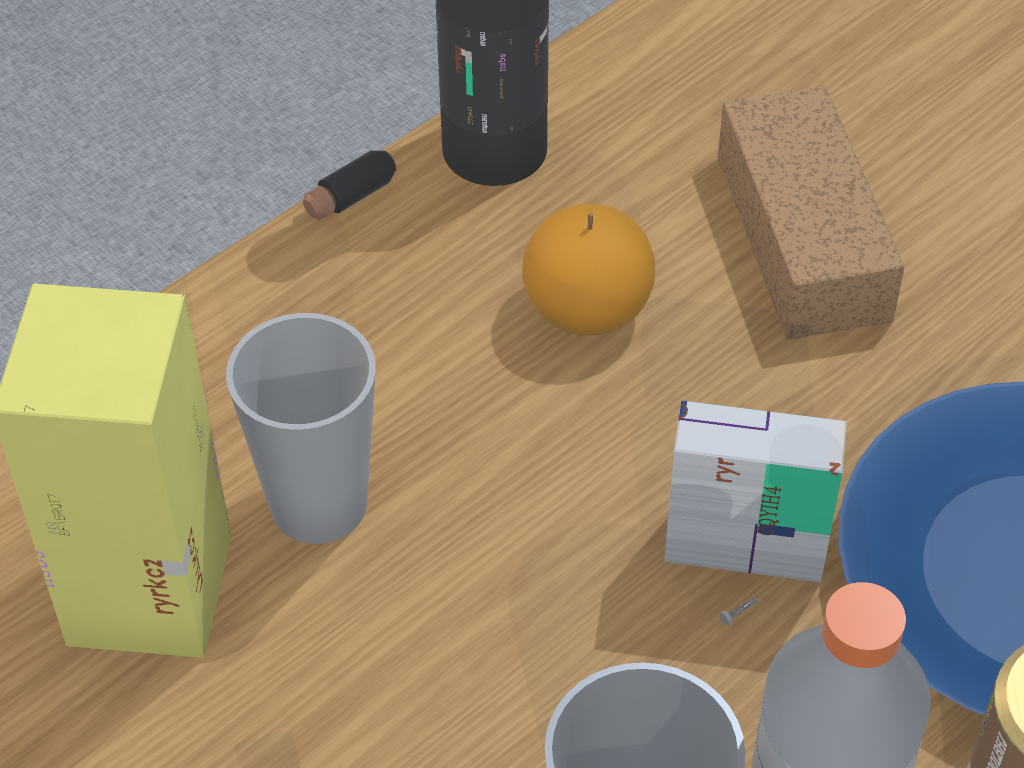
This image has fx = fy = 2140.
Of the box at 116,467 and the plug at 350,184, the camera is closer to the box.
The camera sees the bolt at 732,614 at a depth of 1022 millimetres.
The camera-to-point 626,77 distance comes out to 1258 millimetres.
